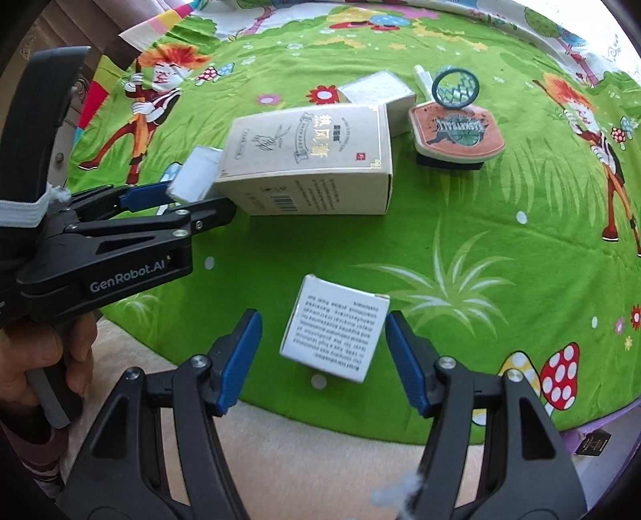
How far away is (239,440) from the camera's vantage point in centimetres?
12.9

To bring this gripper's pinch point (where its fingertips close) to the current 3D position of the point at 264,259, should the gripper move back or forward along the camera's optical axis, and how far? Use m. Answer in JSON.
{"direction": "forward", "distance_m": 0.034}

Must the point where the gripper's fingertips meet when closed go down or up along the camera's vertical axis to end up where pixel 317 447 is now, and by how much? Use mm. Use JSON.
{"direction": "down", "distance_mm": 87}

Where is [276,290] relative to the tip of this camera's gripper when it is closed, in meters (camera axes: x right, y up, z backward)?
(-0.032, 0.010, -0.028)

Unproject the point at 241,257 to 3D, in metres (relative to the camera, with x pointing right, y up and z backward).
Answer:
(-0.058, -0.005, -0.167)

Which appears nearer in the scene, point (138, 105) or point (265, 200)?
point (265, 200)

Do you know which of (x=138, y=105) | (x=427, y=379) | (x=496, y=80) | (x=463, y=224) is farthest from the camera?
(x=138, y=105)

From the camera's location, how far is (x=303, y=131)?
123 millimetres

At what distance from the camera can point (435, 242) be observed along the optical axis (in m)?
0.145

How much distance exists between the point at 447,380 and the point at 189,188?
0.177 m

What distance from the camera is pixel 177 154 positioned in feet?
0.697

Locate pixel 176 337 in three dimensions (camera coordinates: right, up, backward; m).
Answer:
(-0.118, -0.071, -0.162)

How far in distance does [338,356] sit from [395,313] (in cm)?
3.3

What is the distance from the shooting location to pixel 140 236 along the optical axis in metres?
0.086

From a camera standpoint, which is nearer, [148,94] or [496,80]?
[496,80]

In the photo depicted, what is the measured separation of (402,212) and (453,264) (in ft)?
0.155

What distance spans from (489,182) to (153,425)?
22.9cm

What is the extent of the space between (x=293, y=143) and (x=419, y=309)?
0.119 m

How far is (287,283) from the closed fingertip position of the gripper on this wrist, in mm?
40

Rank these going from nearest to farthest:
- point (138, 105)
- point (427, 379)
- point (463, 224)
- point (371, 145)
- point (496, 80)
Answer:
point (427, 379) < point (371, 145) < point (463, 224) < point (496, 80) < point (138, 105)

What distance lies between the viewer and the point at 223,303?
161mm

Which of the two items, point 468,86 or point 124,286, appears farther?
point 468,86

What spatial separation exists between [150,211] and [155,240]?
150 millimetres

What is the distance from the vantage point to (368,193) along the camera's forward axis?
128 millimetres

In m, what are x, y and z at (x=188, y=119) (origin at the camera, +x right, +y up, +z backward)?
(-0.158, 0.152, -0.227)

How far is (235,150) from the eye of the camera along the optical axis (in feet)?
0.423

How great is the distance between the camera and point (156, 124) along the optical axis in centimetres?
24.3
